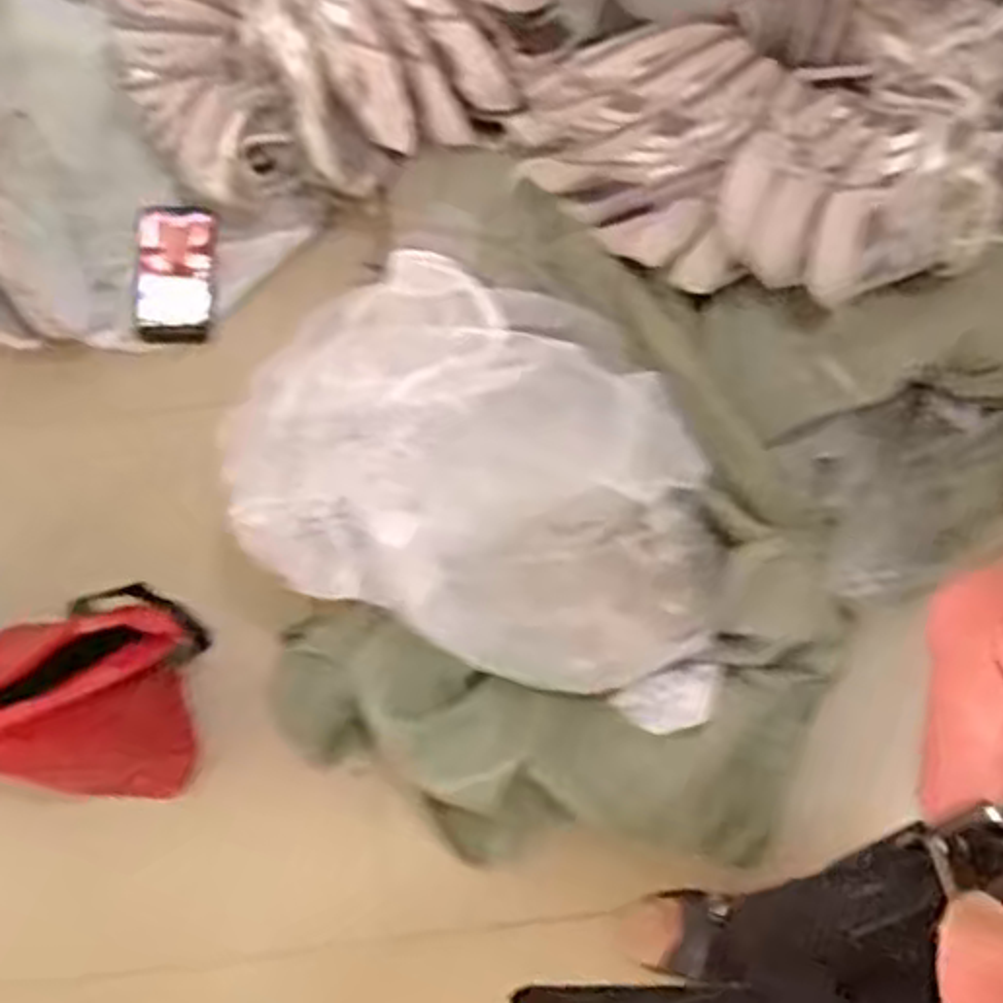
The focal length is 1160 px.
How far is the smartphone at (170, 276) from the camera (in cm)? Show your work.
Edges: (178, 206), (172, 345)
Actual size across the line of sight ≈ 15.7 cm
Apparent size = sqrt((178 - 172)^2 + (345 - 206)^2) = 139 px
Depth = focal length * actual size / apparent size = 1160 * 15.7 / 139 = 131.0 cm
